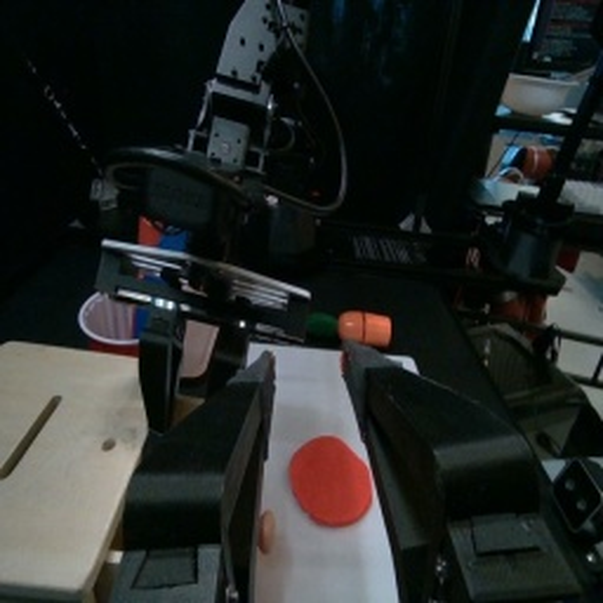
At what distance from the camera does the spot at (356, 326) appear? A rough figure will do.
53 centimetres.

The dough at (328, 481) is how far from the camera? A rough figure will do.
36 centimetres.

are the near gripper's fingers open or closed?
The near gripper's fingers are open.

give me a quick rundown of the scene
A black two-finger gripper reaches over a white board with a flat red piece on it, next to a light wooden board with a slot. Another robot arm stands behind, near a bin and an orange object. The backdrop is mostly dark, with cluttered shelves on the right.

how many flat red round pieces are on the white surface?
There is one flat red round piece on the white surface.

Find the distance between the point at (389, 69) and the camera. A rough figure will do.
81 centimetres.

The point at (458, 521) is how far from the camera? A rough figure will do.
7 centimetres.

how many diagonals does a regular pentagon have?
A regular pentagon has five diagonals.

